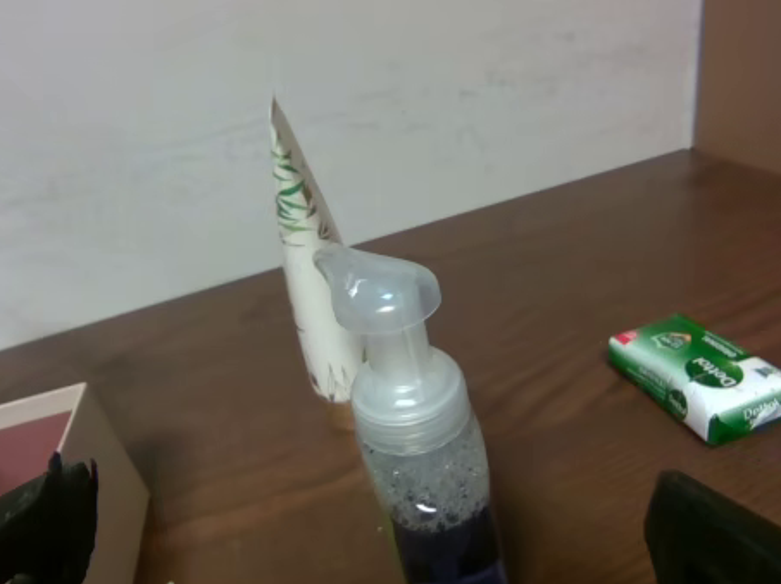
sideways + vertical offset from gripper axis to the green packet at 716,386 right by 0.186 m and down by 0.092 m
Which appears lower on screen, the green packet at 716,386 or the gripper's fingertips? the gripper's fingertips
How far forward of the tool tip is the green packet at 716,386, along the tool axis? 0.184 m
